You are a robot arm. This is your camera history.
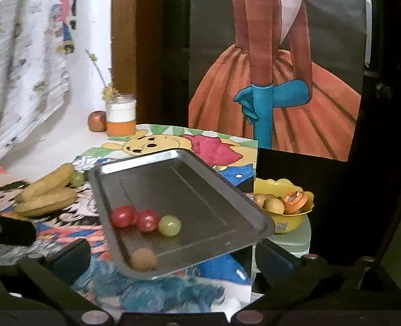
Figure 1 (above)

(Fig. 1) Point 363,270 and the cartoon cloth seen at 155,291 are 8.0 inches apart.
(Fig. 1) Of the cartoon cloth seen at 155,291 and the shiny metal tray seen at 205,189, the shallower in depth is the cartoon cloth.
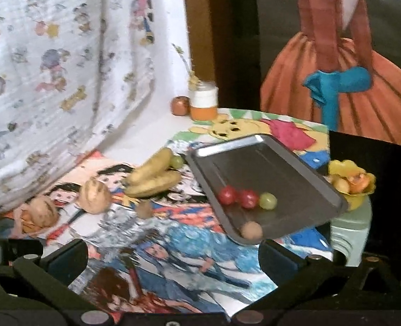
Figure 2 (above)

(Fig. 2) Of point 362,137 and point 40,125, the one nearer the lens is point 40,125.
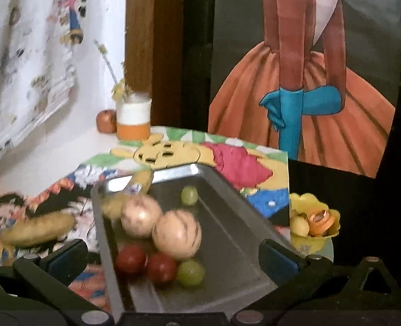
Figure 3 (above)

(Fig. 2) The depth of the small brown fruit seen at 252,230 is 12.7 inches.
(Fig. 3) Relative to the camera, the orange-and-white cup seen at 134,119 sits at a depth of 21.6 inches.
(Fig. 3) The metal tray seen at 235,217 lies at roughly 13.3 inches from the camera.
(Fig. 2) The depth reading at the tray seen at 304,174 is 17.6 inches.
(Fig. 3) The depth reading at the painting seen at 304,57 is 26.2 inches.
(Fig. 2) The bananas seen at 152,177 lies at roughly 16.9 inches from the camera.
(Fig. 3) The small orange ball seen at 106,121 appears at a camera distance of 23.5 inches.
